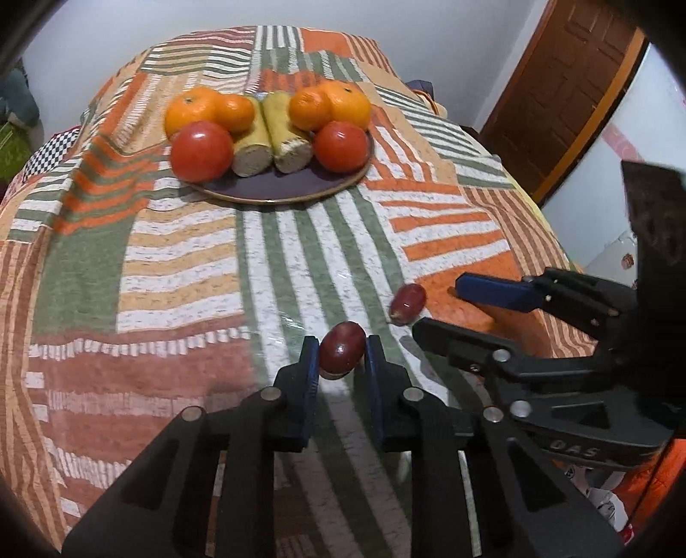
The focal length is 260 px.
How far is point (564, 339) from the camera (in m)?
0.179
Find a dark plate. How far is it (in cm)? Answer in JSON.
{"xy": [279, 189], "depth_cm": 19.0}
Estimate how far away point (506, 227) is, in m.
0.234
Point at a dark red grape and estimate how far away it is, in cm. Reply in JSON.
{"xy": [342, 347], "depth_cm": 11.3}
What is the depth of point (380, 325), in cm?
14.8
